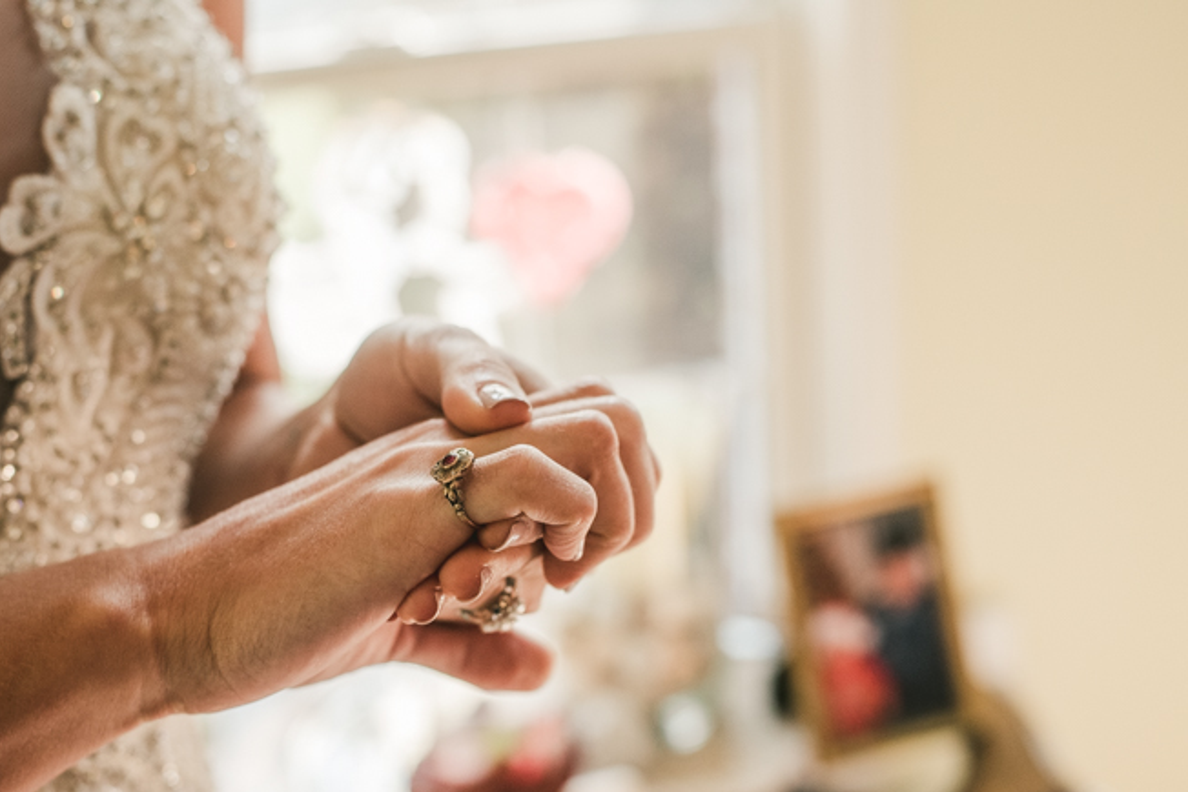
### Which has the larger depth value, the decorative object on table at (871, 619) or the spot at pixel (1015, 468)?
The farther one is the spot at pixel (1015, 468).

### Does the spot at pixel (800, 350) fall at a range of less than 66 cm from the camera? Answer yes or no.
no

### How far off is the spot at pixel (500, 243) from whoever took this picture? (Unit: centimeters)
I'd say 134.9 cm.

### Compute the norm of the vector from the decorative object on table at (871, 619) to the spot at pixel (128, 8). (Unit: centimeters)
~72.5 cm

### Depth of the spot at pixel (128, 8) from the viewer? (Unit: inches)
Depth: 26.0 in.

